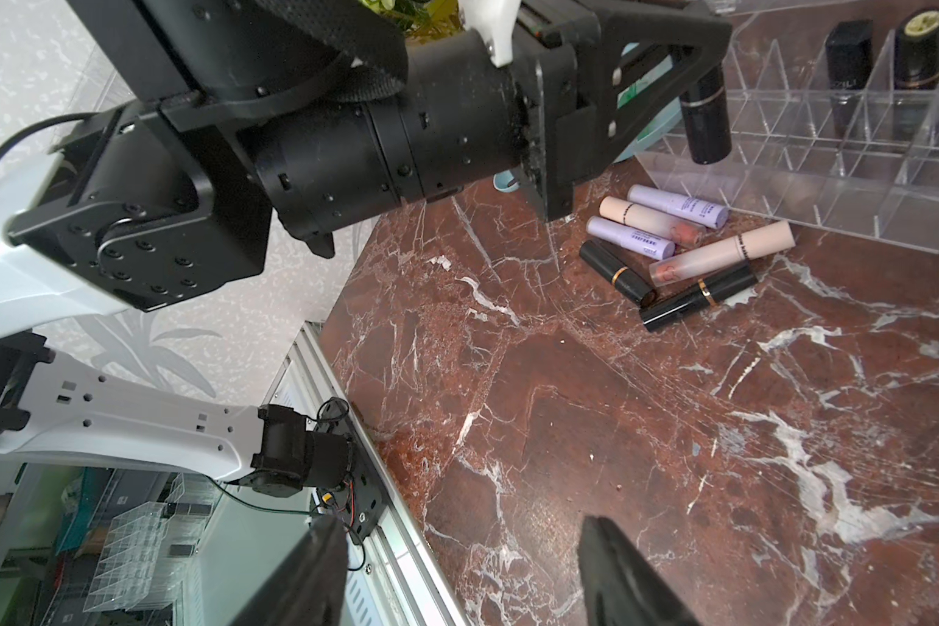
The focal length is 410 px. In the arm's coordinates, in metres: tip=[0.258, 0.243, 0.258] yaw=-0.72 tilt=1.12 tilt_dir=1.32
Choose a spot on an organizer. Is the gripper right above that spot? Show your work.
Organizer: pixel (926, 172)
Where the gripper would land: (735, 529)
Offset right in the image ~ 0.149 m
Offset up in the image ~ 0.181 m
Image right, in the arm's axes = (cos(yaw), sin(yaw)) = (cos(-0.72), sin(-0.72)) = (0.752, -0.659)
Image up, in the arm's axes = (-sin(yaw), cos(yaw)) = (0.659, 0.752)
Move = offset right * image right + offset up * image up = 0.149 * (0.752, -0.659) + 0.181 * (0.659, 0.752) = (0.231, 0.038) m
New position = tip + move = (0.258, 0.243) + (0.231, 0.038) = (0.489, 0.281) m
Length of the move = sqrt(0.231**2 + 0.038**2) = 0.234 m
Lined up (within 0.02 m)? 0.234 >= 0.02, so no
